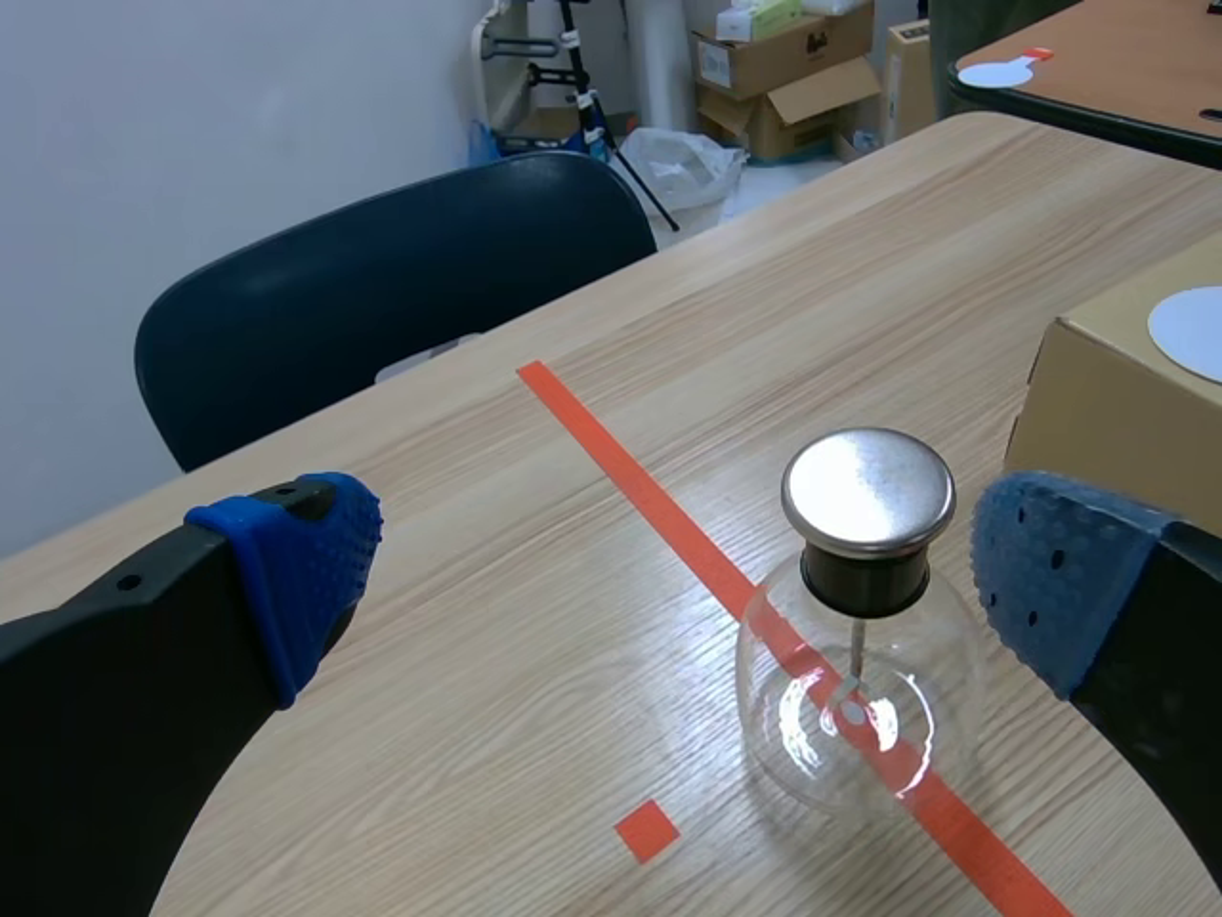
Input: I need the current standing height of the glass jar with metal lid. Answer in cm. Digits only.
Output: 15.4
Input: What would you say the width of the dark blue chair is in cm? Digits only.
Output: 13.0
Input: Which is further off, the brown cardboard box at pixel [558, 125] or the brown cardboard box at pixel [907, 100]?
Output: brown cardboard box at pixel [558, 125]
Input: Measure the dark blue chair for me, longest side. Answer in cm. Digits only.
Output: 41.3
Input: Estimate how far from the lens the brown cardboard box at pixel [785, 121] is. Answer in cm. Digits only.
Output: 199.8
